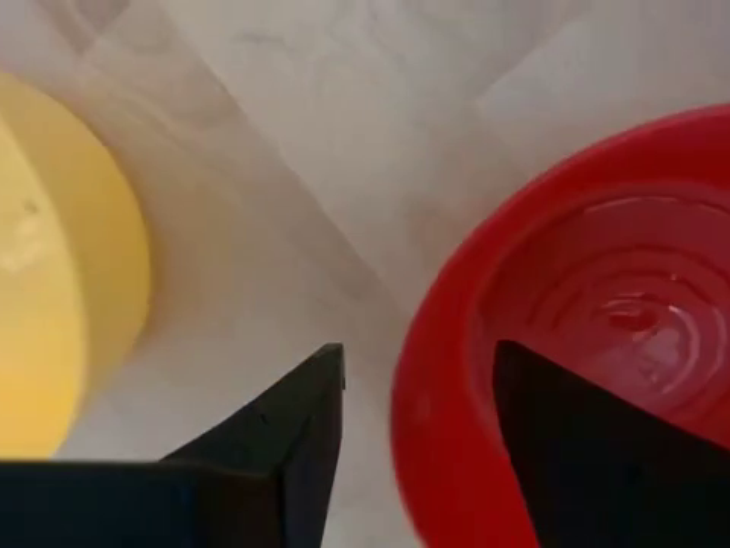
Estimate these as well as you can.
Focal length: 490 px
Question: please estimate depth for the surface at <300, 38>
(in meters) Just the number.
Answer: 0.127

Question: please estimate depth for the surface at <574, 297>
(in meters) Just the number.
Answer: 0.129

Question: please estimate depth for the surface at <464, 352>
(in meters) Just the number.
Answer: 0.134

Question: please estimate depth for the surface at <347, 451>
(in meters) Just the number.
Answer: 0.158

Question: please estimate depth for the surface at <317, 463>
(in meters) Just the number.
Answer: 0.076

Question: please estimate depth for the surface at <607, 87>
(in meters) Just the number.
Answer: 0.116

